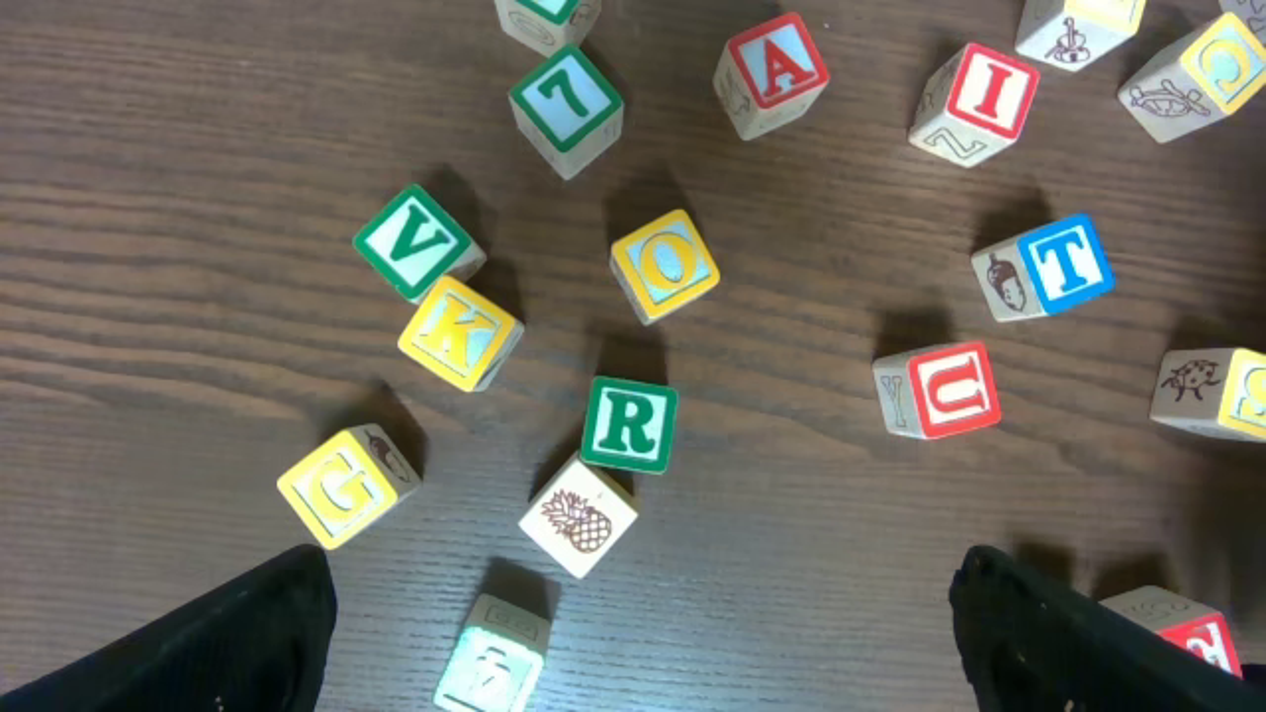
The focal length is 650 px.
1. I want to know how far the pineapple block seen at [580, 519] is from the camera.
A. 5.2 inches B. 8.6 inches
B.
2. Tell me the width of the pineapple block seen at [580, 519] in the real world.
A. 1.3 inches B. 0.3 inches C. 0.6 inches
A.
